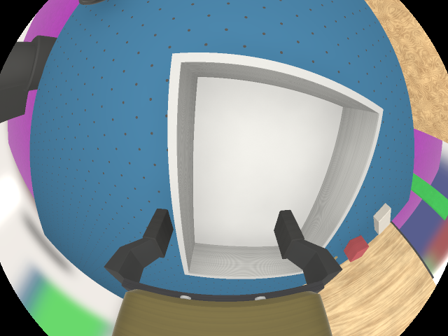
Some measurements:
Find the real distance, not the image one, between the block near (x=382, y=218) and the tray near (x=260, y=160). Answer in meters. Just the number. 0.236
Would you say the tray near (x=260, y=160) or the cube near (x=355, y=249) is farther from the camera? cube
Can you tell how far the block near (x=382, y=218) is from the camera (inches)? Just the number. 5.2
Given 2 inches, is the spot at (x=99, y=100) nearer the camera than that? Nope.
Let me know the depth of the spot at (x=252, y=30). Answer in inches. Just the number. 3.0
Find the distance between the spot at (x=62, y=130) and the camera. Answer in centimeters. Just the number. 10.3
